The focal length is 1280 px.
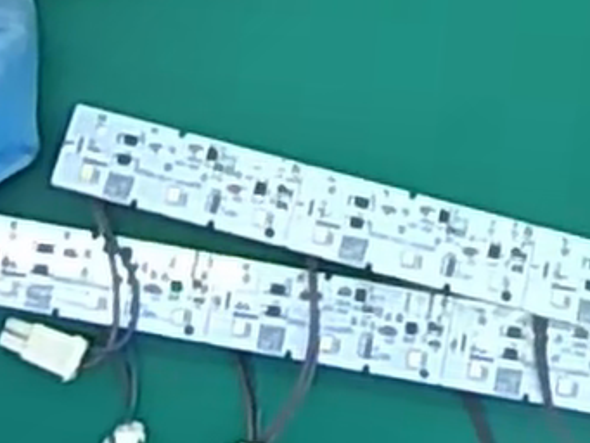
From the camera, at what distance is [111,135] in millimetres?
346

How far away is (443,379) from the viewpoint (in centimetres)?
34.7

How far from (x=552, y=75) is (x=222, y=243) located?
101 millimetres

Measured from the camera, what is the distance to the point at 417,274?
341mm

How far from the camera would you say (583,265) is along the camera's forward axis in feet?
1.13

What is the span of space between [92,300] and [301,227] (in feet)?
0.20

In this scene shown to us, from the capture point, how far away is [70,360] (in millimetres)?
347

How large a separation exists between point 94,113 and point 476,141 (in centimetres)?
10.5

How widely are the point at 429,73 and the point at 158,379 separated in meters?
0.11

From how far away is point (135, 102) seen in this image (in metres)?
0.35

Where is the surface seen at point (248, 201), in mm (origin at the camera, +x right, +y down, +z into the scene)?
(-13, -5, 342)

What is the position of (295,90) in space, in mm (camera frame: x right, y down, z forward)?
(0, -35, 347)

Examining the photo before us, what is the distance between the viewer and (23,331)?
1.164 feet

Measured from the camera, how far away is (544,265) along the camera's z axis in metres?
0.34

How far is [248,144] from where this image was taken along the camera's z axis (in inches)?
13.77

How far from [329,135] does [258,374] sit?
0.07m

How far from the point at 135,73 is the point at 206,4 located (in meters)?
0.03

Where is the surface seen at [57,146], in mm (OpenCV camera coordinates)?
(-64, -20, 342)
